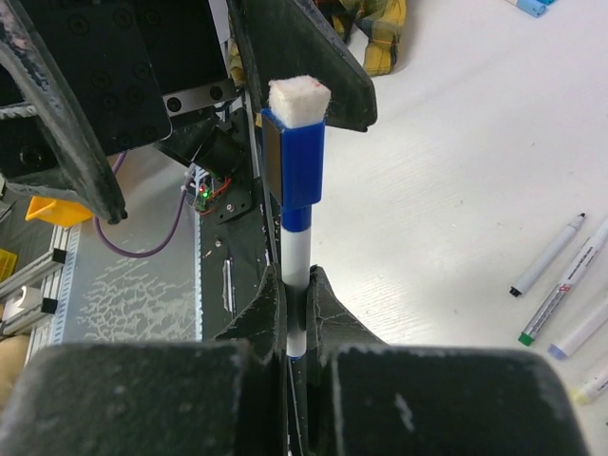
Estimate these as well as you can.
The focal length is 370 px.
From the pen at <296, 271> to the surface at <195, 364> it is 8.1 cm.
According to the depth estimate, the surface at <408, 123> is 42.3 cm from the camera.
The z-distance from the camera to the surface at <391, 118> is 43.9 cm.
